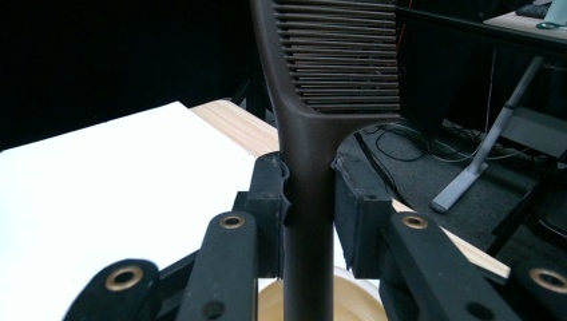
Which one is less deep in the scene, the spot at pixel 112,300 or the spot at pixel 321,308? spot at pixel 112,300
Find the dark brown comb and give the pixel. 314,100
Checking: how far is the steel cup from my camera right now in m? not in this picture
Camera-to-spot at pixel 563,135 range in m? 1.137
